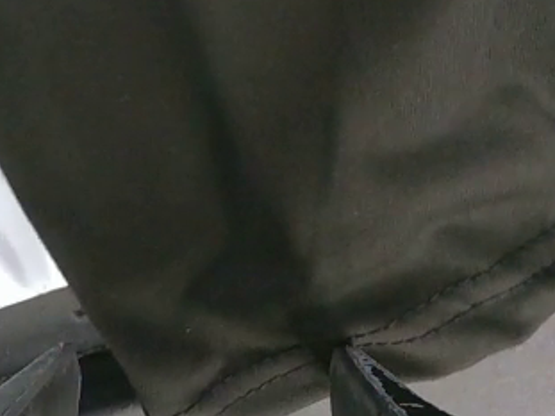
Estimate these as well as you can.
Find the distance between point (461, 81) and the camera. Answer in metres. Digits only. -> 0.133
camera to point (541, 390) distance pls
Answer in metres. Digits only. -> 0.198
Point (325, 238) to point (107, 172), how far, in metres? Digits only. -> 0.045
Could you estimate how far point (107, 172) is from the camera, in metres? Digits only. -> 0.135
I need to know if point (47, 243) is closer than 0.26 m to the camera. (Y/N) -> Y
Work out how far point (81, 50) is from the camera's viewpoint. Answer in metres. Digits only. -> 0.124
